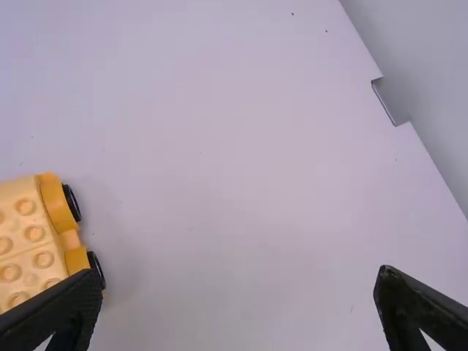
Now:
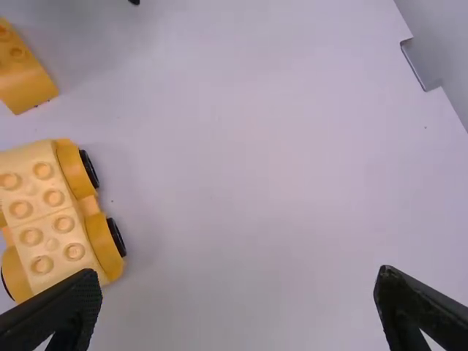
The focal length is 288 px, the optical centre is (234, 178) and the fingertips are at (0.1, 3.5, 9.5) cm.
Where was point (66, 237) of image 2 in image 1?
[45, 272]
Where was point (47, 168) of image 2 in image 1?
[30, 204]
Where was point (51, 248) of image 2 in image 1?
[30, 284]
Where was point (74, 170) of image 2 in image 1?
[57, 204]
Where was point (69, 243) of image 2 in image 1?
[47, 279]
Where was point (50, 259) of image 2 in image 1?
[28, 295]
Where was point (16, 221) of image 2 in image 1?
out of view
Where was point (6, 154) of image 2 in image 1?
out of view
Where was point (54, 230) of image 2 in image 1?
[33, 266]
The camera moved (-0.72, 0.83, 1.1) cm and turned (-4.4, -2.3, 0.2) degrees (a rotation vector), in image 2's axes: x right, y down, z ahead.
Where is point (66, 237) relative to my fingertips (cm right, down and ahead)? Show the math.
In image 1: (45, 272)
Lens distortion: small
Corrected for the turn = (45, 272) rotated by (4.4, 2.3, -0.2) degrees = (65, 247)
Shift in y = 247 − 237 = 10 px
Pixels from centre = 247 − 178 = 69 px
Depth = (focal length × move down − pixels from centre × move ahead) ÷ shift = (288 × 0.83 − 69 × 1.1) ÷ 10 = (239.04 − 75.9) ÷ 10 = 163.14 ÷ 10 = 16.3 cm
Right of the camera = (x − centre x) × depth ÷ focal length = (66 − 234) × 16.3 ÷ 288 = -9.5 cm
Down from the camera = (y − centre y) × depth ÷ focal length = (237 − 178) × 16.3 ÷ 288 = 3.3 cm
Offset = (right, down, depth) − fingertips = (-9.5, 3.3, 16.3) − (0.1, 3.5, 9.5) = (-9.6, -0.2, 6.8) cm
Between the fingers? no
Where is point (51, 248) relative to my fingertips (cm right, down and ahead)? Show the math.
In image 1: (30, 284)
Lens distortion: small
Corrected for the turn = (30, 284) rotated by (4.4, 2.3, -0.2) degrees = (52, 258)
Shift in y = 258 − 248 = 10 px
Pixels from centre = 258 − 178 = 80 px
Depth = (focal length × move down − pixels from centre × move ahead) ÷ shift = (288 × 0.83 − 80 × 1.1) ÷ 10 = (239.04 − 88) ÷ 10 = 151.04 ÷ 10 = 15.1 cm
Right of the camera = (x − centre x) × depth ÷ focal length = (51 − 234) × 15.1 ÷ 288 = -9.6 cm
Down from the camera = (y − centre y) × depth ÷ focal length = (248 − 178) × 15.1 ÷ 288 = 3.7 cm
Offset = (right, down, depth) − fingertips = (-9.6, 3.7, 15.1) − (0.1, 3.5, 9.5) = (-9.7, 0.2, 5.6) cm
Between the fingers? no
